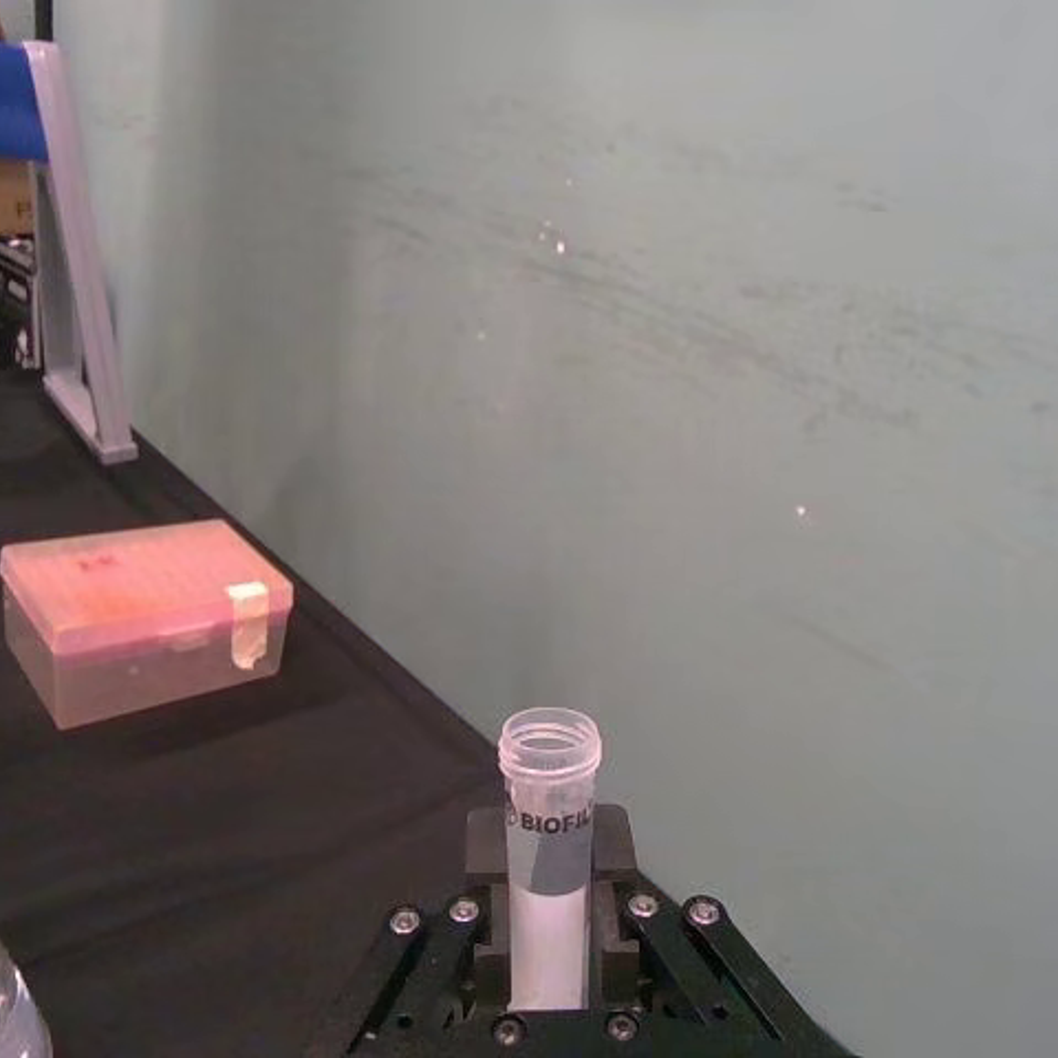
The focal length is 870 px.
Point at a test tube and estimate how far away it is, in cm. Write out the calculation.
Position in the image: (547, 750)
Endpoints: (508, 858), (589, 858)
Apparent size = 589 - 508 = 81 px
Actual size ≈ 1.4 cm
Depth = focal length · actual size / apparent size = 870 · 1.4 / 81 = 15.0 cm
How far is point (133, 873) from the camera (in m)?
0.333
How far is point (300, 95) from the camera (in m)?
1.043
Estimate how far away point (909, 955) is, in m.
0.682
